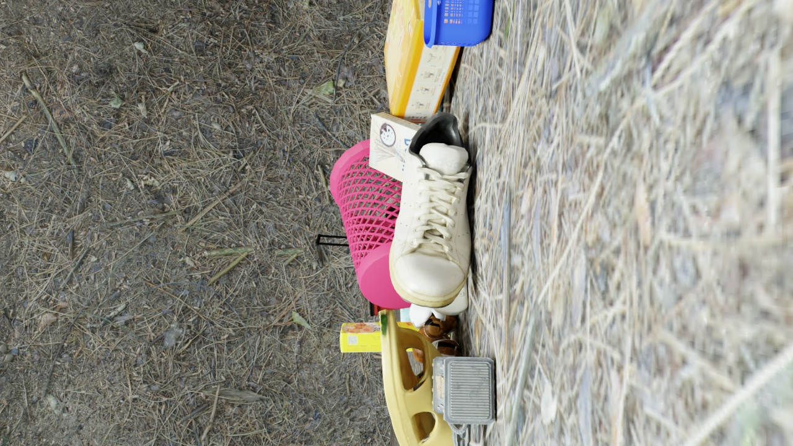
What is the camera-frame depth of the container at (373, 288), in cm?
101.5
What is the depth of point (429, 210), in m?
0.57
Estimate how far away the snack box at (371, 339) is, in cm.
78.3
